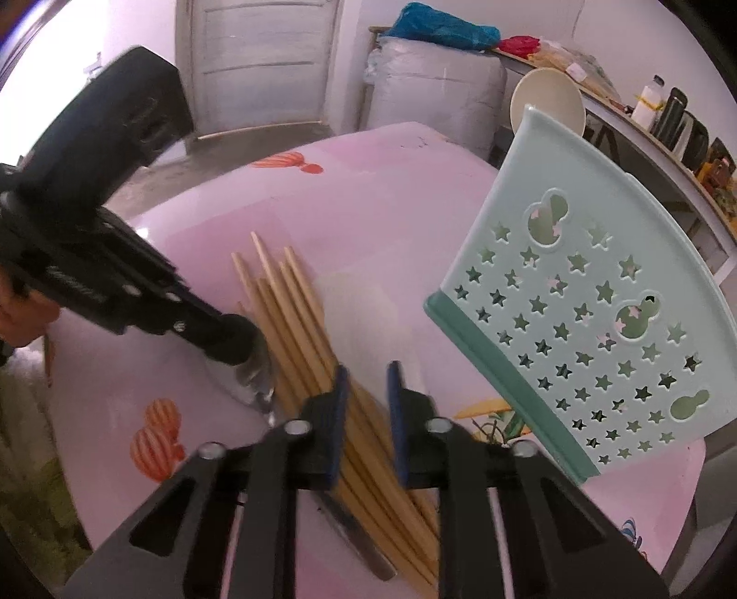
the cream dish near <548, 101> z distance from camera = 9.9 cm
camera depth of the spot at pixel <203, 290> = 16.6 cm
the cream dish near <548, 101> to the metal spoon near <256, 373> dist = 21.9 cm
